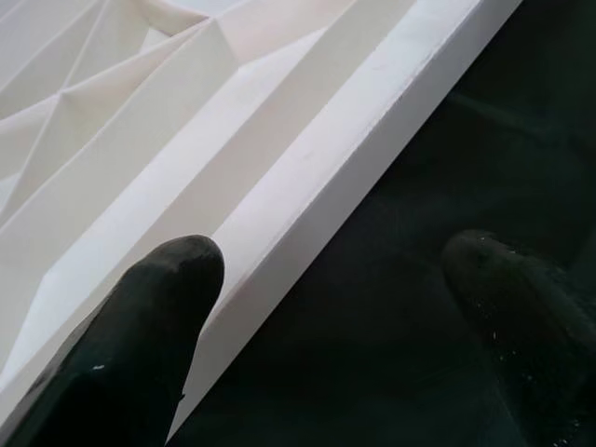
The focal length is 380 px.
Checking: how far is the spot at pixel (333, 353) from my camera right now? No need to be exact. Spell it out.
fourteen centimetres
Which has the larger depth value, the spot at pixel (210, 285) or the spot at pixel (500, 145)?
the spot at pixel (500, 145)
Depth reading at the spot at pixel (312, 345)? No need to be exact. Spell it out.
fourteen centimetres
